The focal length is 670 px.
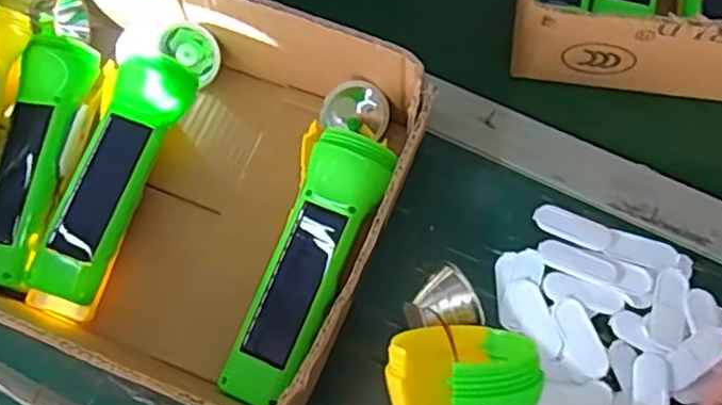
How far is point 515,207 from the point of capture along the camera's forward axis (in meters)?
0.44

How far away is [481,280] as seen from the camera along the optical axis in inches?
16.90

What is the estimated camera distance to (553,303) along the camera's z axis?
415mm

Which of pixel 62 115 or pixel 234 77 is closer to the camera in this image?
pixel 62 115

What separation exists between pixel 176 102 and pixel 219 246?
0.321 ft

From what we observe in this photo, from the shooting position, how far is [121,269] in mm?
437

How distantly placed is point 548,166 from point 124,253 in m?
0.28

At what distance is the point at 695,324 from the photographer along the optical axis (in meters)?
0.40

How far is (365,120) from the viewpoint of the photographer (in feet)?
1.46

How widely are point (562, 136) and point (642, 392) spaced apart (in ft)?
0.57

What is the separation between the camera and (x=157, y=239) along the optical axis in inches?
17.41

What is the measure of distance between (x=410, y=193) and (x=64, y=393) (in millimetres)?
253

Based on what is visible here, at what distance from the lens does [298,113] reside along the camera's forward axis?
0.47 m

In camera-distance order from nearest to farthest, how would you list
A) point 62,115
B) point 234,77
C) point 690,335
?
point 690,335, point 62,115, point 234,77

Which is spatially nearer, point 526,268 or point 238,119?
point 526,268

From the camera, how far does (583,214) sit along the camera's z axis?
17.27 inches

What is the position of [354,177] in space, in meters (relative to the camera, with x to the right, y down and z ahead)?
(-0.004, -0.015, 0.397)

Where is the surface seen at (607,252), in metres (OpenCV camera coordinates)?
(0.156, 0.031, 0.425)

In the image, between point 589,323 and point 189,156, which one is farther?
point 189,156

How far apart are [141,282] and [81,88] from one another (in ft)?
0.45

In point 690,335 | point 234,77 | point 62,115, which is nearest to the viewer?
point 690,335

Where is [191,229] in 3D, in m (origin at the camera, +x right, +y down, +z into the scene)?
(-0.112, 0.018, 0.444)

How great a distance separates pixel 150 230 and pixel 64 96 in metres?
0.10
